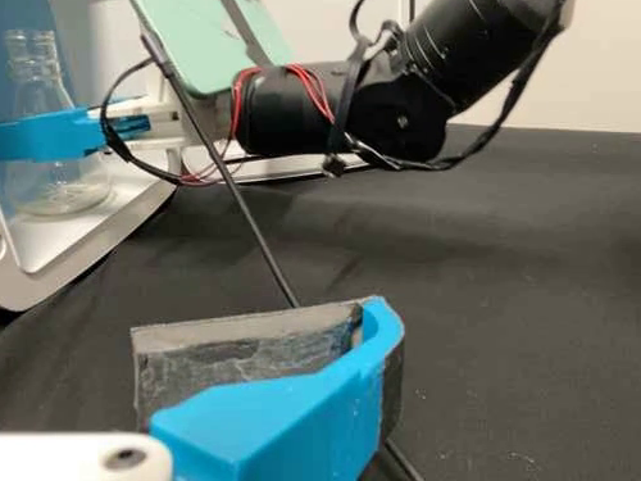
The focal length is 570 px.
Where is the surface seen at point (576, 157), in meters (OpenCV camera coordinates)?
(0.244, -0.079, 0.565)

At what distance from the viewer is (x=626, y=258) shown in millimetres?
390

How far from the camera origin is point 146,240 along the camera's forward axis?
45.2 cm

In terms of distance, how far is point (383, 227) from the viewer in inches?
17.91

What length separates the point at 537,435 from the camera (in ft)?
0.839

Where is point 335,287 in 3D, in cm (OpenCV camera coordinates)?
(1.0, 3.1, 37.5)

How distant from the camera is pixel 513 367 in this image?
297 millimetres

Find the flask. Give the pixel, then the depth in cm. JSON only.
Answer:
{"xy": [37, 101], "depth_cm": 41.2}

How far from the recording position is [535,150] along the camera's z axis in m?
0.587

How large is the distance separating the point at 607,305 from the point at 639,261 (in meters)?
0.065

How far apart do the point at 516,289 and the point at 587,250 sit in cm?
7.5

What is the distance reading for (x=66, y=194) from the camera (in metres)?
0.448

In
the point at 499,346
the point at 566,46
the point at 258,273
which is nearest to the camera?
the point at 499,346

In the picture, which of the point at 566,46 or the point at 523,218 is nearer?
the point at 523,218

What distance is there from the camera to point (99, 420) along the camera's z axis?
270 millimetres

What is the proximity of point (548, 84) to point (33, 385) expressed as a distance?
564mm

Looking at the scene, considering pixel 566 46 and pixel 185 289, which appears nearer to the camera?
pixel 185 289

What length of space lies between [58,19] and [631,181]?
1.648 feet
